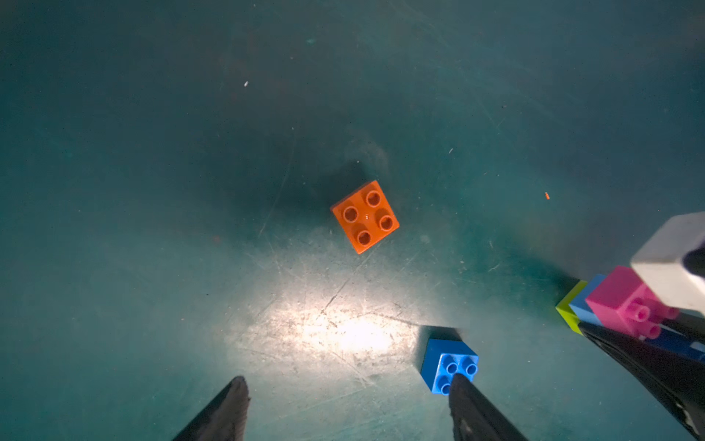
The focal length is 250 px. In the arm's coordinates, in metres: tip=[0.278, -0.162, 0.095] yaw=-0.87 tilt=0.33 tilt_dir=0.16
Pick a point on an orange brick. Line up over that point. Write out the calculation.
Orange brick: pixel (363, 212)
Going straight down, the gripper lands at: (328, 286)
Gap right in the picture ≈ 0.021 m
Gap up in the picture ≈ 0.051 m
Picture right, in the arm's axes = (cos(yaw), sin(yaw)) = (cos(-0.87), sin(-0.87)) = (0.645, -0.764)
Picture up, in the arm's axes = (-sin(yaw), cos(yaw)) = (0.764, 0.645)
Move = gap right × picture right + gap up × picture up = 0.021 × (0.645, -0.764) + 0.051 × (0.764, 0.645) = (0.053, 0.017) m
Target = tip + move = (0.278, -0.162) + (0.053, 0.017) = (0.331, -0.145) m
Distance to move = √(0.053² + 0.017²) = 0.056 m
Lined up before moving (within 0.02 m)? 0.056 ≥ 0.02, so no
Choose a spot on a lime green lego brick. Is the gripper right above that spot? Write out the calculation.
Lime green lego brick: pixel (564, 309)
Going straight down, the gripper lands at: (328, 286)
Gap right in the picture ≈ 0.192 m
Gap up in the picture ≈ -0.028 m
Picture right, in the arm's axes = (cos(yaw), sin(yaw)) = (cos(-0.87), sin(-0.87)) = (0.645, -0.764)
Picture up, in the arm's axes = (-sin(yaw), cos(yaw)) = (0.764, 0.645)
Move = gap right × picture right + gap up × picture up = 0.192 × (0.645, -0.764) + (-0.028) × (0.764, 0.645) = (0.102, -0.165) m
Target = tip + move = (0.278, -0.162) + (0.102, -0.165) = (0.380, -0.327) m
Distance to move = √(0.102² + (-0.165)²) = 0.194 m
Lined up (within 0.02 m)? 0.194 ≥ 0.02, so no
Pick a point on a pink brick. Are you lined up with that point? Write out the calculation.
Pink brick: pixel (628, 307)
Going straight down, the gripper lands at: (328, 286)
Gap right in the picture ≈ 0.188 m
Gap up in the picture ≈ -0.007 m
Picture right, in the arm's axes = (cos(yaw), sin(yaw)) = (cos(-0.87), sin(-0.87)) = (0.645, -0.764)
Picture up, in the arm's axes = (-sin(yaw), cos(yaw)) = (0.764, 0.645)
Move = gap right × picture right + gap up × picture up = 0.188 × (0.645, -0.764) + (-0.007) × (0.764, 0.645) = (0.116, -0.148) m
Target = tip + move = (0.278, -0.162) + (0.116, -0.148) = (0.394, -0.310) m
Distance to move = √(0.116² + (-0.148)²) = 0.188 m
Lined up (within 0.02 m)? 0.188 ≥ 0.02, so no
